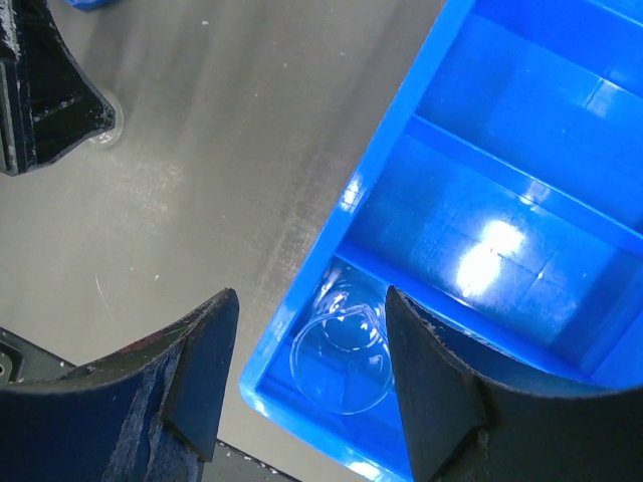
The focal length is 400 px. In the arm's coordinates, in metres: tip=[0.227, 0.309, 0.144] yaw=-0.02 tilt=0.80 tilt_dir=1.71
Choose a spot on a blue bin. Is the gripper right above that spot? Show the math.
Blue bin: at (492, 198)
Where the gripper would land: (326, 277)
Gap right in the image ≈ 0.098 m
Gap up in the image ≈ 0.042 m
Image right, in the arm's axes = (cos(yaw), sin(yaw)) = (cos(-0.02), sin(-0.02)) = (1.000, -0.020)
Image up, in the arm's axes = (-sin(yaw), cos(yaw)) = (0.020, 1.000)
Move = gap right × image right + gap up × image up = 0.098 × (1.000, -0.020) + 0.042 × (0.020, 1.000) = (0.099, 0.040) m
Goal = tip + move = (0.227, 0.309) + (0.099, 0.040) = (0.326, 0.349) m
Length of the move = √(0.099² + 0.040²) = 0.107 m
Lined up (within 0.02 m)? 0.107 ≥ 0.02, so no
